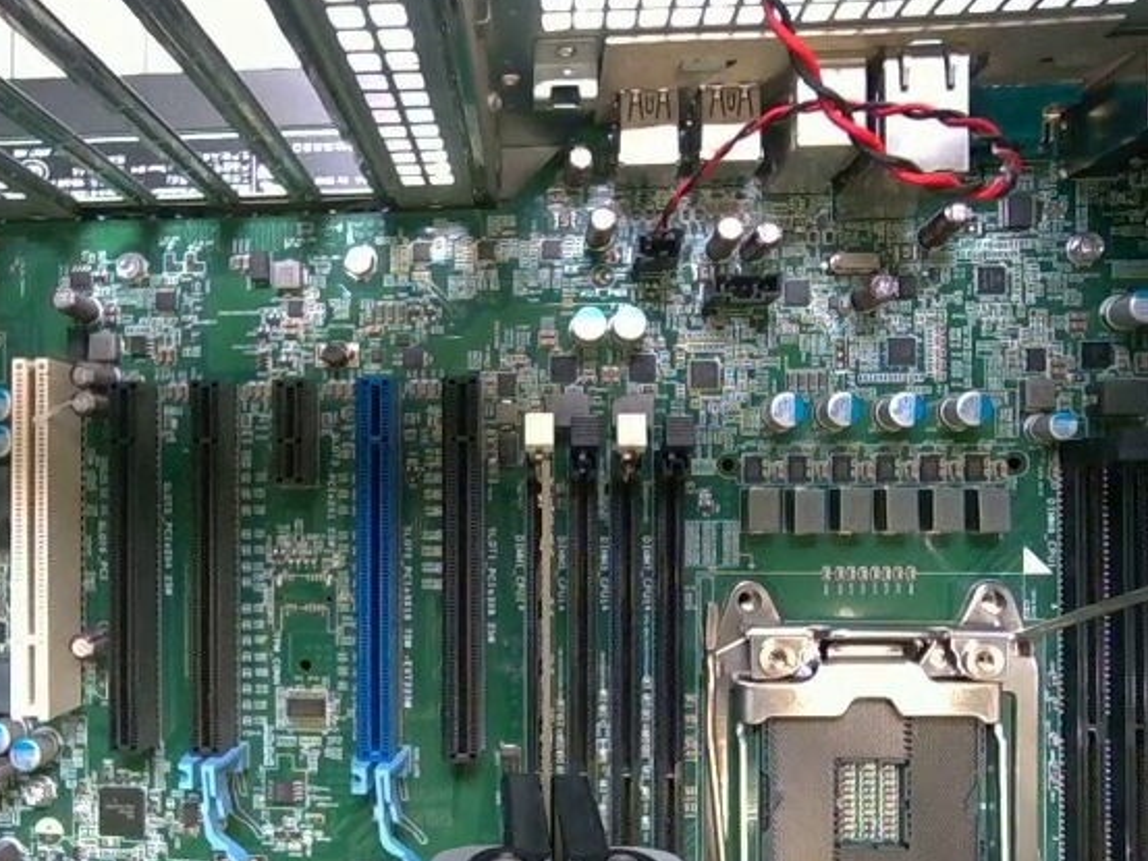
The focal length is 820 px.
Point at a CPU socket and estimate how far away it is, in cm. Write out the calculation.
Location: (870, 797)
Endpoints: (709, 770), (1039, 773)
Apparent size = sqrt((1039 - 709)**2 + (773 - 770)**2) = 330 px
Real size ~ 7.7 cm
Distance = focal length * real size / apparent size = 820 * 7.7 / 330 = 19.1 cm
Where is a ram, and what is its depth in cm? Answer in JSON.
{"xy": [542, 606], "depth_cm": 19.0}
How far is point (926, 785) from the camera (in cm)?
19.1
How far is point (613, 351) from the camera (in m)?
0.200
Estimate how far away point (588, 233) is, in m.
0.195
